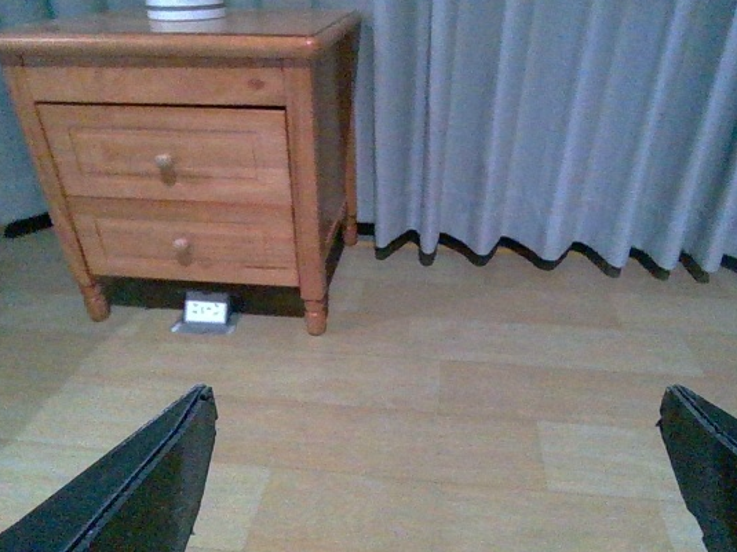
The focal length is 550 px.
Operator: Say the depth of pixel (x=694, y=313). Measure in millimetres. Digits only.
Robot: 1057
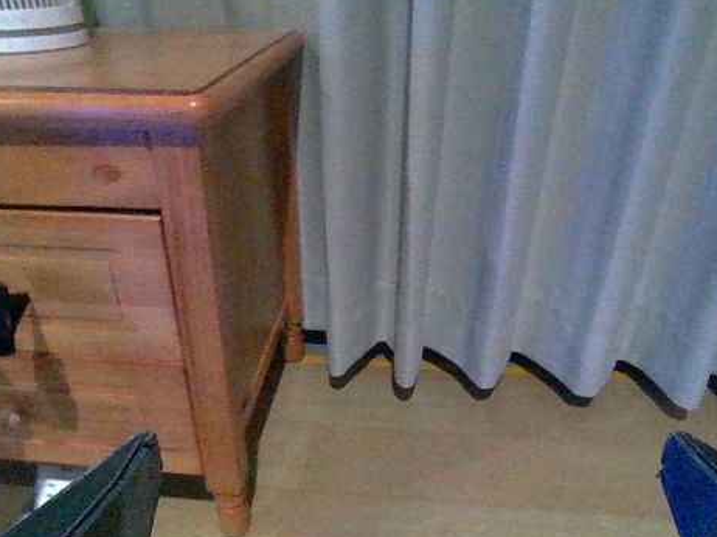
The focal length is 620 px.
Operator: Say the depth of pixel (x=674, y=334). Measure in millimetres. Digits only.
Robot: 849
